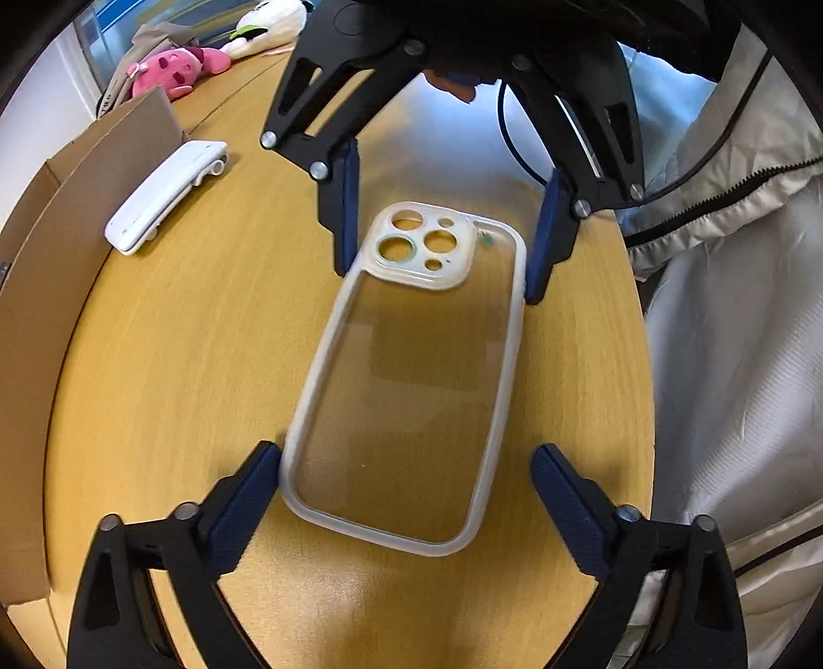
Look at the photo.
- Would the phone case seen at x=395, y=435 go between two walls 0.2 m apart? True or false?
- true
- What's the range from the camera to the phone case seen at x=395, y=435? Tell me briefly.
- In this image, the depth of the phone case seen at x=395, y=435 is roughly 0.123 m.
